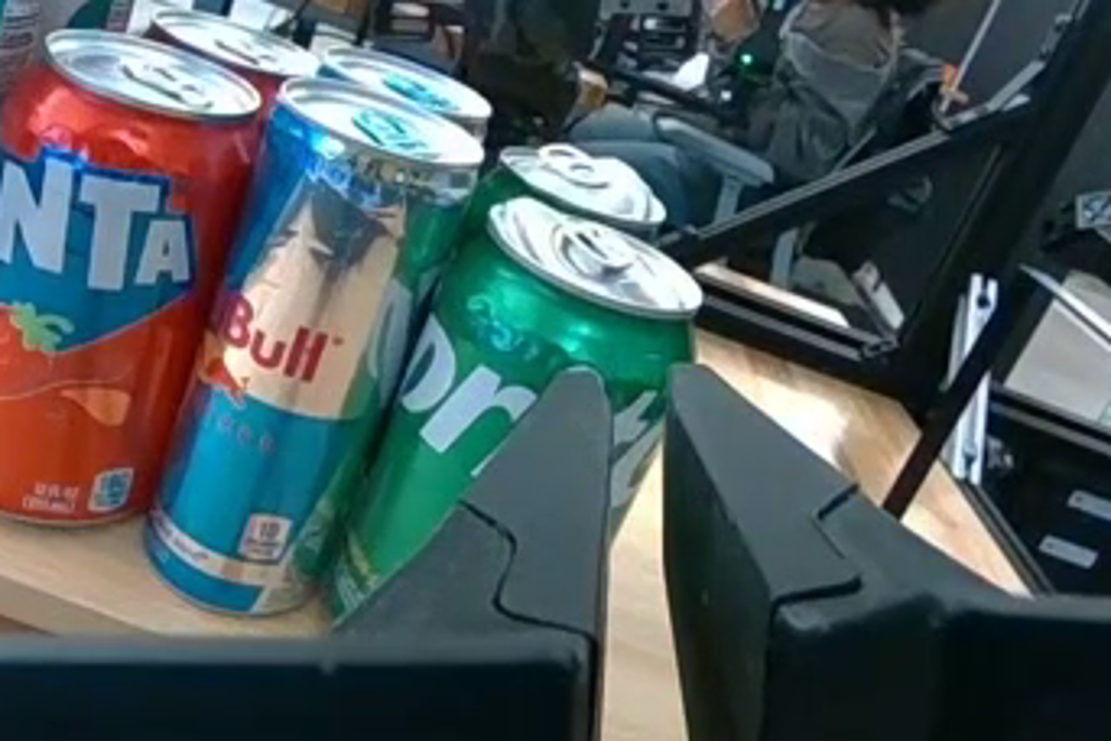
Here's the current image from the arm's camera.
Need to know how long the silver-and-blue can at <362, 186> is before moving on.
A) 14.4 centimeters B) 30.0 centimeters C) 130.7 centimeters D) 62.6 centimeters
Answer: A)
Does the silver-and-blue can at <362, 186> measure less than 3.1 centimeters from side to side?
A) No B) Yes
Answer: A)
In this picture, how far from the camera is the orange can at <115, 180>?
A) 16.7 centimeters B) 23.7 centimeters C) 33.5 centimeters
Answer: B)
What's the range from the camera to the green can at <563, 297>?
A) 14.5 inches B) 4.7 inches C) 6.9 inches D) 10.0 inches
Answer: D)
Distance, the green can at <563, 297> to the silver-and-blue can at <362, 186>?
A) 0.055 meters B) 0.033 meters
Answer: A)
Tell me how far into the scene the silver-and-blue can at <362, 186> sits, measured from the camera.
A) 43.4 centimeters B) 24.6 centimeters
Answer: B)
